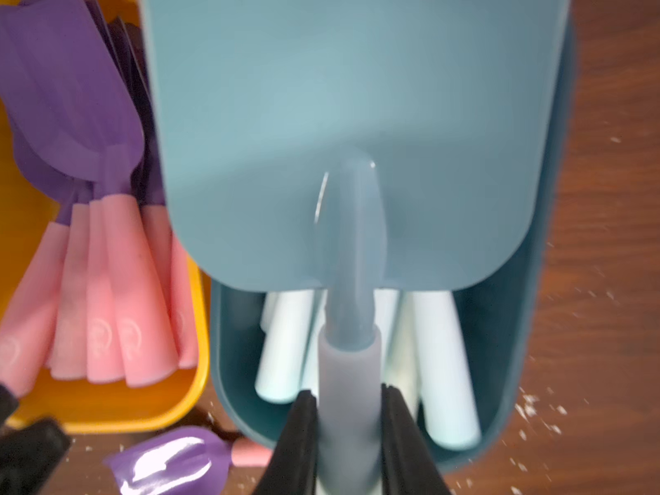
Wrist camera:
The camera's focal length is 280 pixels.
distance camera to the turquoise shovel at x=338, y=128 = 7.4 centimetres
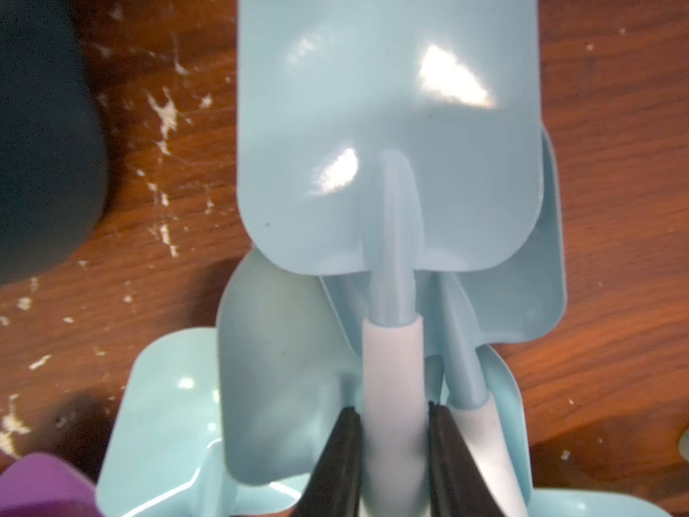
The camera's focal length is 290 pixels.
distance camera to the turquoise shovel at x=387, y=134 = 7.5 centimetres
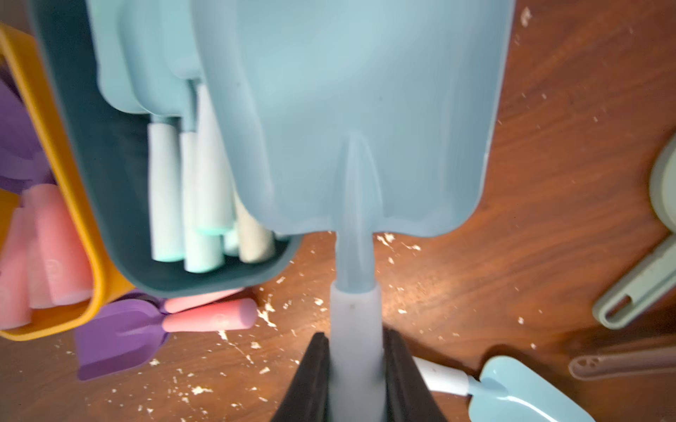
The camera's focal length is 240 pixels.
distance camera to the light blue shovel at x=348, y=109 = 11.0 centimetres
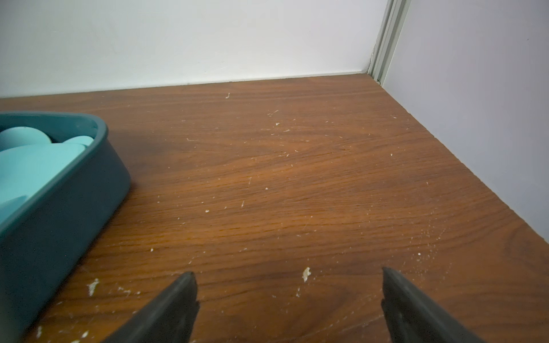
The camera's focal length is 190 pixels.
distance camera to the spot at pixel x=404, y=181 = 25.7 centimetres
